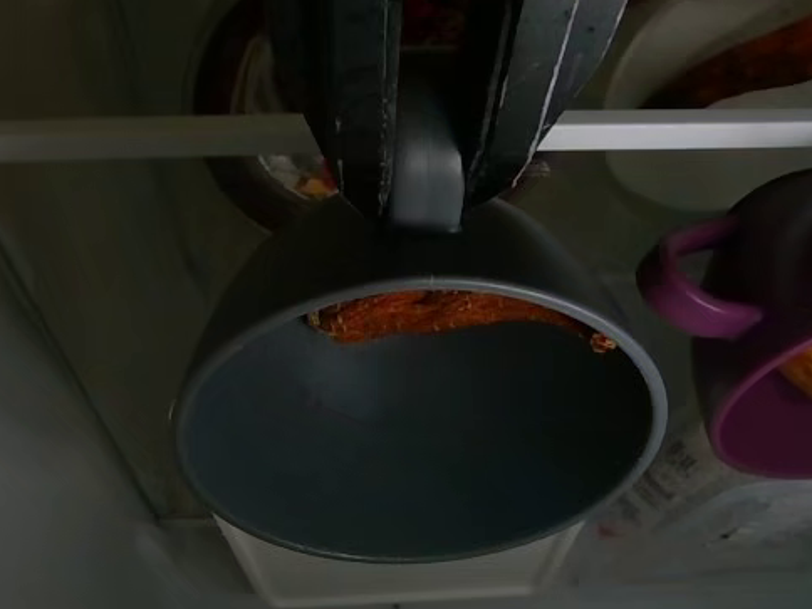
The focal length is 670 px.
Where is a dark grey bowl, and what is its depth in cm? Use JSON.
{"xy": [462, 443], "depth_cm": 18.9}
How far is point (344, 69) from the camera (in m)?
0.072
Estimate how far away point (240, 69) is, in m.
0.306
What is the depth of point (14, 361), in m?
0.225
